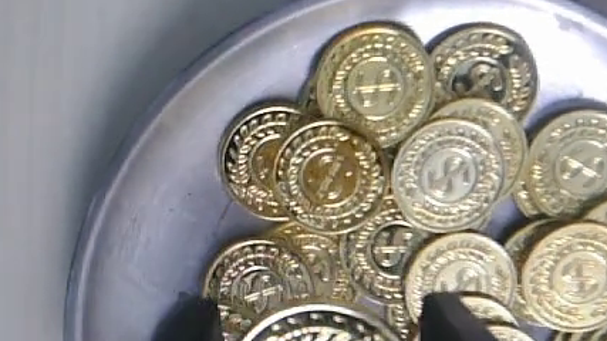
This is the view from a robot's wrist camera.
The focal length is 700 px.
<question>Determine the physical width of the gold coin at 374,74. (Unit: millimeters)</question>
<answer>around 34mm</answer>
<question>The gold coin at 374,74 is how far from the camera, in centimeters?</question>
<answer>around 19.7cm</answer>
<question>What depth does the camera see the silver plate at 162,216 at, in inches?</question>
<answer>around 7.9in</answer>
